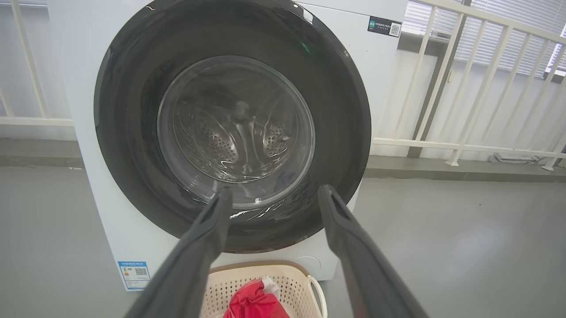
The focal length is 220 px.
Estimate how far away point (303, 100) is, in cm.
40.2
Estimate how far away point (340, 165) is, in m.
0.431
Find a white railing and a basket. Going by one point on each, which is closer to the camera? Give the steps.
White railing: at (462, 146), depth ≈ 146.1 cm
Basket: at (228, 276), depth ≈ 52.4 cm
Comparison: 52.4 < 146.1
Closer to the camera: basket
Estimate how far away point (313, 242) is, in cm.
56.3
